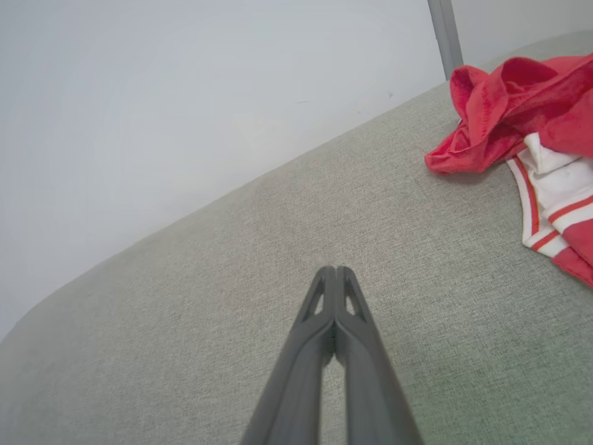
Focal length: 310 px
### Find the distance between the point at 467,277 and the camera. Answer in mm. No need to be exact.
164

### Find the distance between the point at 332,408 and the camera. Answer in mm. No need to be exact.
160

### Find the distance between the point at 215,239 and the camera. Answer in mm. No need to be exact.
346

